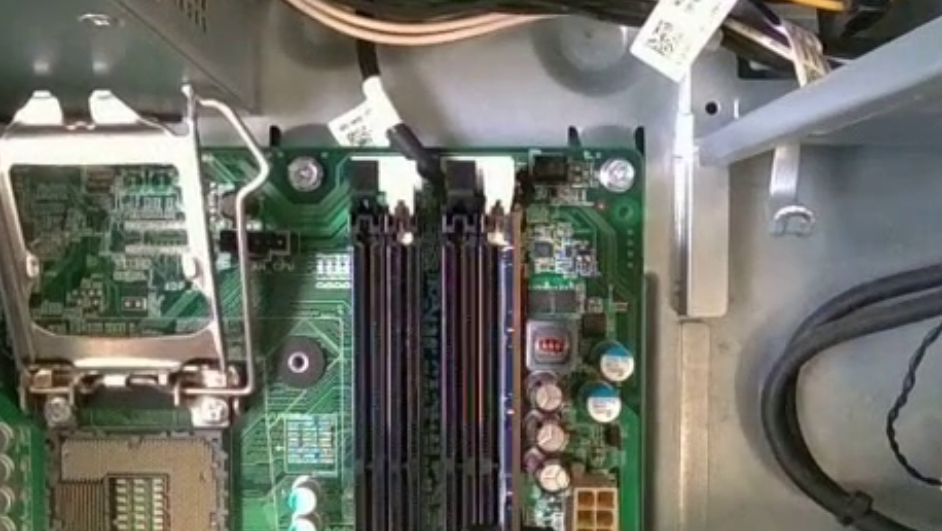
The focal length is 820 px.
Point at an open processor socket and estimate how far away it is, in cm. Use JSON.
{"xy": [136, 517], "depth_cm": 18.8}
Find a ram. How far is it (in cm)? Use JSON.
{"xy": [511, 383], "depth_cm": 18.1}
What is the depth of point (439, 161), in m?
0.181
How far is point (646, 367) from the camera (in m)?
0.199
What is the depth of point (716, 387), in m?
0.205
